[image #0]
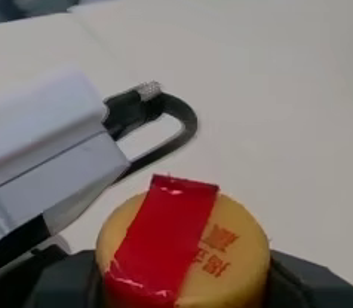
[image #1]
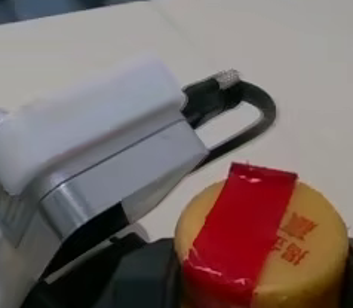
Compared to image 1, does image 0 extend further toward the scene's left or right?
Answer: Right
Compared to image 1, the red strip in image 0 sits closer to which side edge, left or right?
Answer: Left
